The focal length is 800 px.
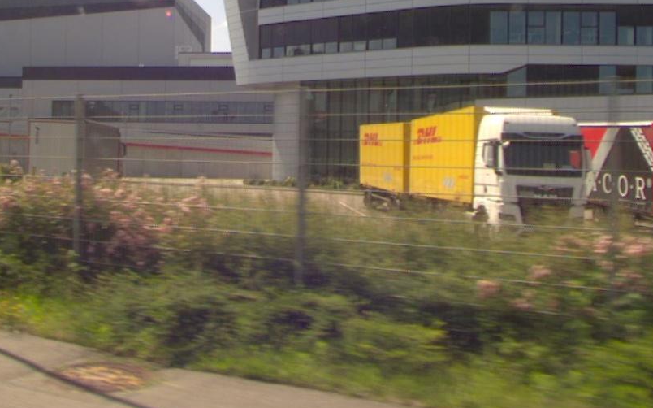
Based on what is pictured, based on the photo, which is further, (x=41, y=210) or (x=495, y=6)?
(x=495, y=6)

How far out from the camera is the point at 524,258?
22.8 ft

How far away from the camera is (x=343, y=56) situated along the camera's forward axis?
2400 inches

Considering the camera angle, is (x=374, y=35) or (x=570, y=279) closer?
(x=570, y=279)

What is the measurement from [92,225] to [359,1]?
54495mm

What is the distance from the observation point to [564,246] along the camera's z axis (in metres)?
6.43

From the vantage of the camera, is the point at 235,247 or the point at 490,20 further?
the point at 490,20

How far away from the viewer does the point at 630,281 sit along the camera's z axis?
5995 mm

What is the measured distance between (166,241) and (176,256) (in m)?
0.40

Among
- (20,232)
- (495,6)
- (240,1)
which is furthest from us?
(240,1)

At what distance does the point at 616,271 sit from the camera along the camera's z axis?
5.95 metres

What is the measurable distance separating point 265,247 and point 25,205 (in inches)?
116

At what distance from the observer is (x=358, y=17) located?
60655 mm

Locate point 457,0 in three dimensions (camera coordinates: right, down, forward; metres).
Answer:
(9.05, -13.72, 56.59)

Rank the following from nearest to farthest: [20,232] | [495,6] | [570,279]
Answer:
[570,279] → [20,232] → [495,6]

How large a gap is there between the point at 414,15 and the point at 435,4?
175 cm

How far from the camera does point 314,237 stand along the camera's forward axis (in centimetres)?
725

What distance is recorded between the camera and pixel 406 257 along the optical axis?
7.70 metres

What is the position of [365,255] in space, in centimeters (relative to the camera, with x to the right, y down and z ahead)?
(30, 40, 674)

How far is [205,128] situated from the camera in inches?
287

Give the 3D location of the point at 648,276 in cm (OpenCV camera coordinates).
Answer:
(216, 46, 586)

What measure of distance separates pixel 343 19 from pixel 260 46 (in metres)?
8.21

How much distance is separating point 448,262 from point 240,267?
77.5 inches
